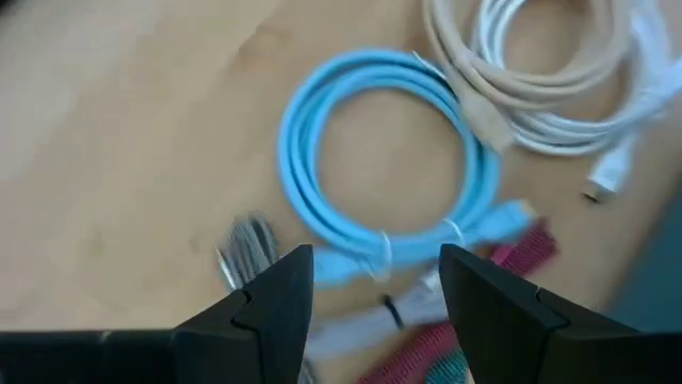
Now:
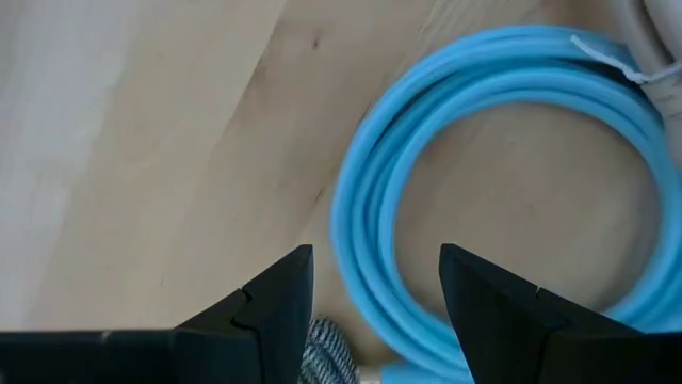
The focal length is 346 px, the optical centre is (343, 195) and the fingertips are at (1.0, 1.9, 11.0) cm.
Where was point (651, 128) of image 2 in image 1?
[454, 105]
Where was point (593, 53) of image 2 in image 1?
[421, 60]
